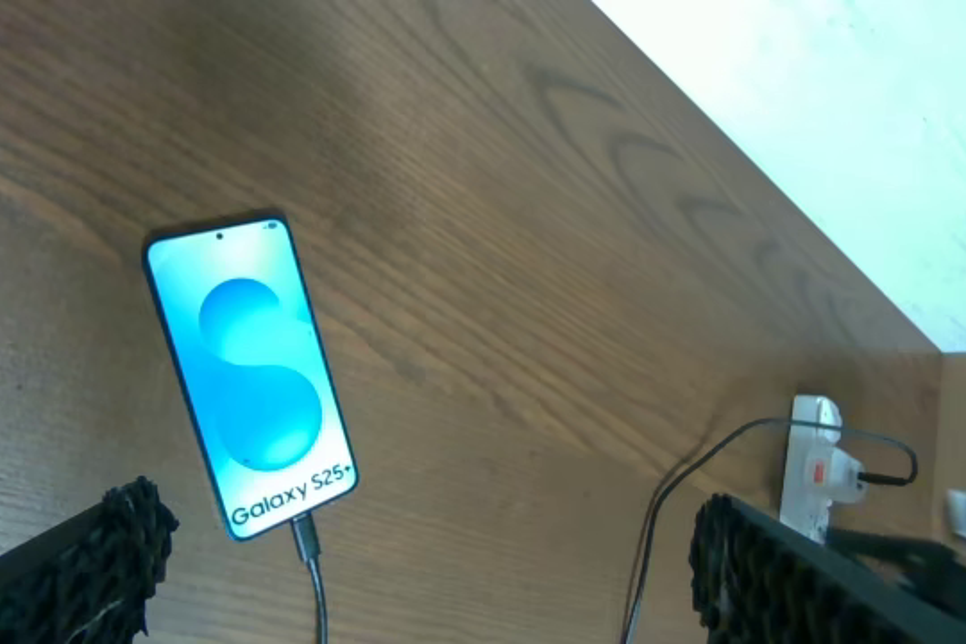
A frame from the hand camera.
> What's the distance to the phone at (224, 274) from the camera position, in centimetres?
29.5 cm
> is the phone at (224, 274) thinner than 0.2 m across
Yes
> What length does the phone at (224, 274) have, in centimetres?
15.8 cm
